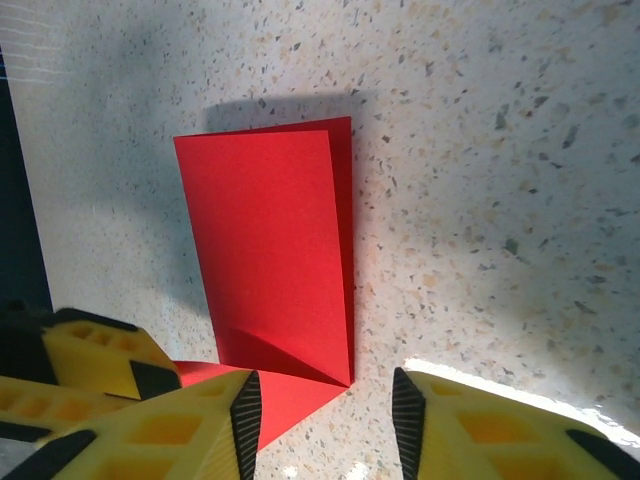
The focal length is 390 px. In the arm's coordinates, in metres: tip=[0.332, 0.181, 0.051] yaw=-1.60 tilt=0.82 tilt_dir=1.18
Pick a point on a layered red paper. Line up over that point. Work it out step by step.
Layered red paper: at (267, 190)
Where the gripper would land: (425, 333)
Error right in the image ≈ -0.071 m
Error up in the image ≈ 0.043 m
Image right, in the arm's axes = (cos(yaw), sin(yaw)) = (cos(-1.60), sin(-1.60)) = (-0.029, -1.000)
Image up, in the arm's axes = (-sin(yaw), cos(yaw)) = (1.000, -0.029)
Move = error right · image right + error up · image up = -0.071 · (-0.029, -1.000) + 0.043 · (1.000, -0.029) = (0.045, 0.070) m
New position = tip + move = (0.332, 0.181) + (0.045, 0.070) = (0.377, 0.251) m
Distance to move = √(0.045² + 0.070²) = 0.083 m
Lined up before moving (within 0.02 m)? 0.083 ≥ 0.02, so no
